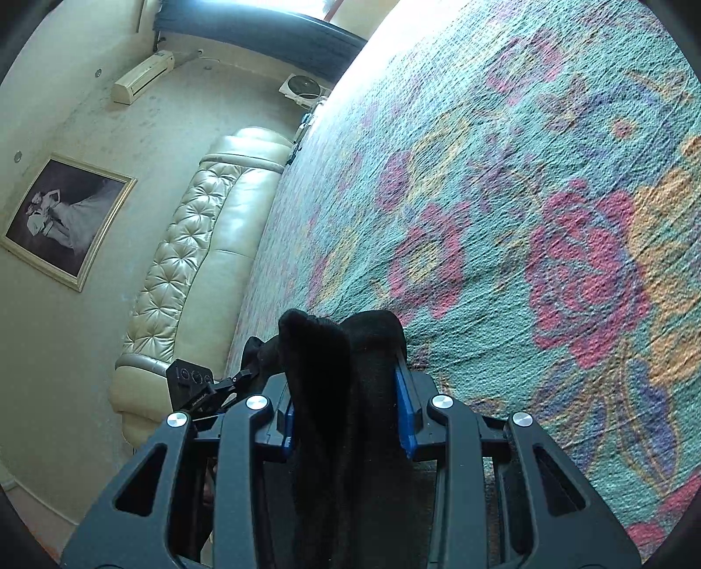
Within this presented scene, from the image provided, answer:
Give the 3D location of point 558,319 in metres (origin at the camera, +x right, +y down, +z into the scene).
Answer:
(0.083, 0.014, 0.086)

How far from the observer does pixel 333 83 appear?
2289 mm

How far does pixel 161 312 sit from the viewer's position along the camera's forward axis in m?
1.089

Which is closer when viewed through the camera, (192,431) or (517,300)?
(192,431)

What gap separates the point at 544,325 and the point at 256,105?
277.8 centimetres

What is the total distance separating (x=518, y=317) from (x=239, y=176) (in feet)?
5.610

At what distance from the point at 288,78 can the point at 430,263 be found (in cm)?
284.2

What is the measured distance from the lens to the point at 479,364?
115 mm

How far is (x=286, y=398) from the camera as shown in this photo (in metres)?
0.088

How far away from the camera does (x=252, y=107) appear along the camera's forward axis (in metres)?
2.031

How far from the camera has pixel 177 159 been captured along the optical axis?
1.583 metres

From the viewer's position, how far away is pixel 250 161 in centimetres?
151.0

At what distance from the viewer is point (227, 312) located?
119.1 cm

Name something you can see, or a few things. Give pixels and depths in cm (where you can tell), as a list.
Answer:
- pants (338, 350)
- cream tufted headboard (197, 245): 127.5 cm

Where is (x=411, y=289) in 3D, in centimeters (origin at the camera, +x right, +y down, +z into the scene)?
(4.1, 0.4, 18.2)

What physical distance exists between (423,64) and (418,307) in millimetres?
343

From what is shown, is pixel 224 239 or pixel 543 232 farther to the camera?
pixel 224 239

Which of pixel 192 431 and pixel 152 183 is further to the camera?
pixel 152 183
